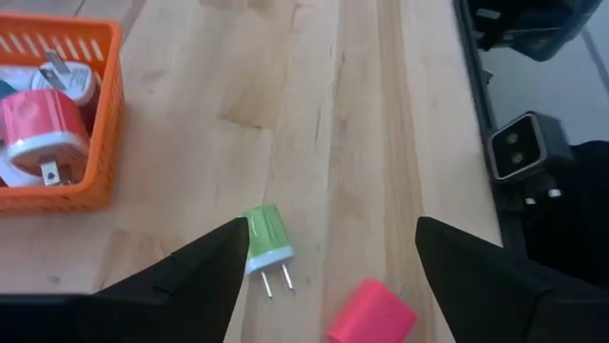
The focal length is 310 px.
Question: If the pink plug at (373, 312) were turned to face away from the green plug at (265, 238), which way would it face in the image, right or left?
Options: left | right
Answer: right

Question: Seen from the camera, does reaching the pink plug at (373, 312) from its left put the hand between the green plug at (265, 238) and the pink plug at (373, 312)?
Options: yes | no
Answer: yes

